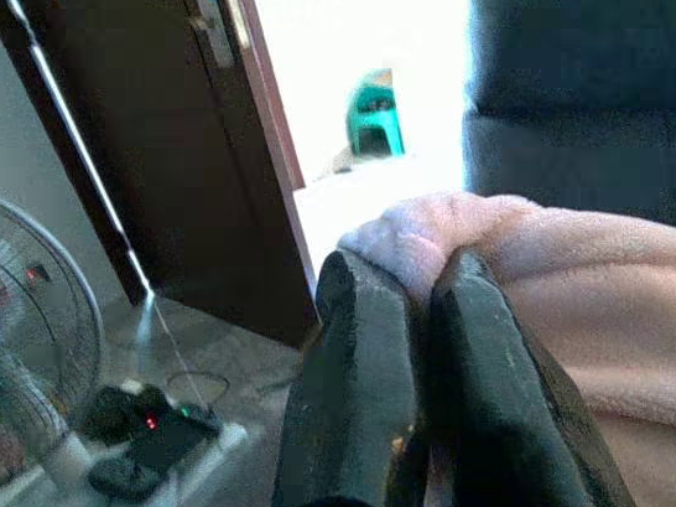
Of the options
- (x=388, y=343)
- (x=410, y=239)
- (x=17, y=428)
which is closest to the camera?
(x=388, y=343)

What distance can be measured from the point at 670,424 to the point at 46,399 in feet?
1.80

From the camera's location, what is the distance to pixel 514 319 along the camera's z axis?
0.07 meters

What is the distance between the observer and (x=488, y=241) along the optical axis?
3.92 inches

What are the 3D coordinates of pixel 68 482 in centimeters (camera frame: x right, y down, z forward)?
(-37.2, 31.6, 70.0)

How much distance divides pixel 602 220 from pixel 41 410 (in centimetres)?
54.9

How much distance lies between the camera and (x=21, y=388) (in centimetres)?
48.8

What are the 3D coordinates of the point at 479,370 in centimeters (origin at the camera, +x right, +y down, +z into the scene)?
(1.7, 1.4, 6.1)

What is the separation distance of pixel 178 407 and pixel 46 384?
1.193 feet

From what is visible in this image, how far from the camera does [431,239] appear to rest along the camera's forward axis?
8.7 cm

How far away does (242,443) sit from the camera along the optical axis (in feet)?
2.65

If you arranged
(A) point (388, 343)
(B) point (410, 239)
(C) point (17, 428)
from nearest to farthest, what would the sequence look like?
(A) point (388, 343)
(B) point (410, 239)
(C) point (17, 428)

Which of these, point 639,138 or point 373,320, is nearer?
point 373,320

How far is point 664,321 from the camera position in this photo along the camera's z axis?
0.297ft

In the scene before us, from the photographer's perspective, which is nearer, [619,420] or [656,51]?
[619,420]

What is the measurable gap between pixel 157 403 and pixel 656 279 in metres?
0.87

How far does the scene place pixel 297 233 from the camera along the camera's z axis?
1195 mm

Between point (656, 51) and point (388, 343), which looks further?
point (656, 51)

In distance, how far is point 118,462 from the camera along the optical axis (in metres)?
0.69

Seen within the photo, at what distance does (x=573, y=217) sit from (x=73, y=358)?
0.51m

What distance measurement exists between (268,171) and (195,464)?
0.63 meters

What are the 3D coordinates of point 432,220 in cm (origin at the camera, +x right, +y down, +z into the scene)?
(1.7, -0.6, 9.2)

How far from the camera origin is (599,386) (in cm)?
8.9
